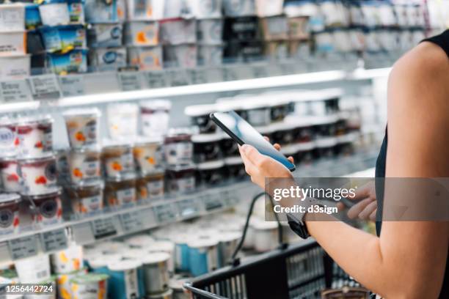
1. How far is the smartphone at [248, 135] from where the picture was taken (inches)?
58.2
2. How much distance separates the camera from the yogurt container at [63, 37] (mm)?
1839
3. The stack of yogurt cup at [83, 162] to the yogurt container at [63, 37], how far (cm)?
28.7
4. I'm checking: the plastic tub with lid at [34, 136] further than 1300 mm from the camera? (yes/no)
Yes.
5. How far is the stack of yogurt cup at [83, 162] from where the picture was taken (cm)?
192.2
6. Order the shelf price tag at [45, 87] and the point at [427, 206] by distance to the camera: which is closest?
point at [427, 206]
